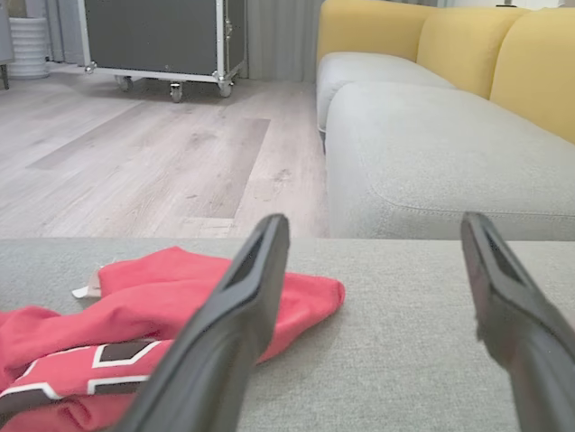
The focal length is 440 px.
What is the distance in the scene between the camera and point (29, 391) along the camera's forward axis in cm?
21.6

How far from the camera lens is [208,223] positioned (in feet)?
4.220

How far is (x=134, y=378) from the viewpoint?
0.223 metres

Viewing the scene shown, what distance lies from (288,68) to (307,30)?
1.077ft

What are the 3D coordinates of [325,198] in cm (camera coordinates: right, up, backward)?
(12.6, 5.7, -145.5)

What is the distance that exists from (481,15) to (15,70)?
8.666ft

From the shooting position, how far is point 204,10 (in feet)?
7.755

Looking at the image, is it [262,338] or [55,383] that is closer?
[262,338]

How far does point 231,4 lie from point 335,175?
205.6 cm

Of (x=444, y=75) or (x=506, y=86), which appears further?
(x=444, y=75)

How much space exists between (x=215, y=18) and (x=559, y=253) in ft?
7.677

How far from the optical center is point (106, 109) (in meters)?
2.364

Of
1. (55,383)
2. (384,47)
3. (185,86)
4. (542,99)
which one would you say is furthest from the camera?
(185,86)

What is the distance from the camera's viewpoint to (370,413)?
23.9 cm

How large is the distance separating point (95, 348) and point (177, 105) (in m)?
2.442

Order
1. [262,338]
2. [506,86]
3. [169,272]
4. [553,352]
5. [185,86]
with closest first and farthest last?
[553,352] < [262,338] < [169,272] < [506,86] < [185,86]

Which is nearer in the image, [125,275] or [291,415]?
[291,415]

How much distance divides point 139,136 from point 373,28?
149.9cm

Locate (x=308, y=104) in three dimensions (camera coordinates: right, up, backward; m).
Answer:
(0.130, 0.689, -2.731)

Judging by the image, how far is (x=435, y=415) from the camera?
235 mm

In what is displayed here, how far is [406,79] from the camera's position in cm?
168.2

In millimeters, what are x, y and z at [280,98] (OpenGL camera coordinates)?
(-41, 743, -2835)

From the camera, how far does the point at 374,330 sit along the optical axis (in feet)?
0.979
